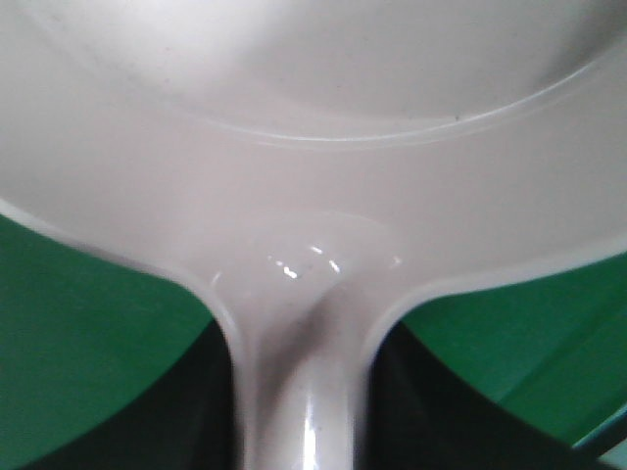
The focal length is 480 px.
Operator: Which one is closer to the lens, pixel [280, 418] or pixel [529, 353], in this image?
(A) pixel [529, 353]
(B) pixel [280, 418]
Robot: (B) pixel [280, 418]
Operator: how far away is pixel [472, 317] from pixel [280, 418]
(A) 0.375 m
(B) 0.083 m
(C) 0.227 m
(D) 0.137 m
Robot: (D) 0.137 m
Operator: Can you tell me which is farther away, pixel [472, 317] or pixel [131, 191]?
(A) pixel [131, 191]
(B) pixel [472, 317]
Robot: (B) pixel [472, 317]
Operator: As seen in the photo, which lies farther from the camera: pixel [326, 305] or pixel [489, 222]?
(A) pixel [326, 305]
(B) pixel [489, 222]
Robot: (A) pixel [326, 305]
